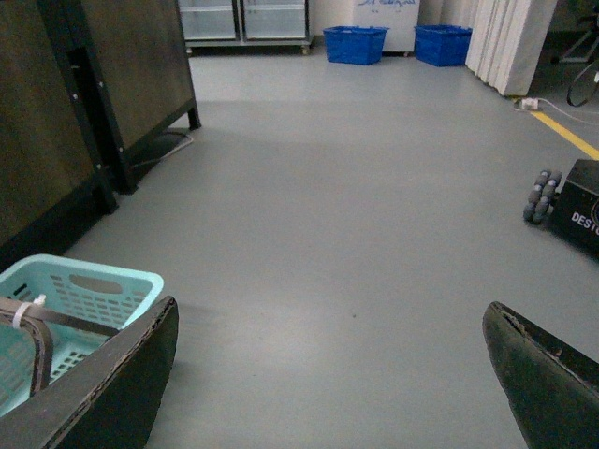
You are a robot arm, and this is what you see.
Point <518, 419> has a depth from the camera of 86 millimetres.
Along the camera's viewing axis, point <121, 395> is 73 millimetres out.
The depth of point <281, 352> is 714 millimetres.
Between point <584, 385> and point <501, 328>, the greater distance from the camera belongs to point <501, 328>.
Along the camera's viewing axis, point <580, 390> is 69 millimetres out.
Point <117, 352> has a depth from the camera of 75 millimetres.
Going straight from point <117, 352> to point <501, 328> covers 88 millimetres.
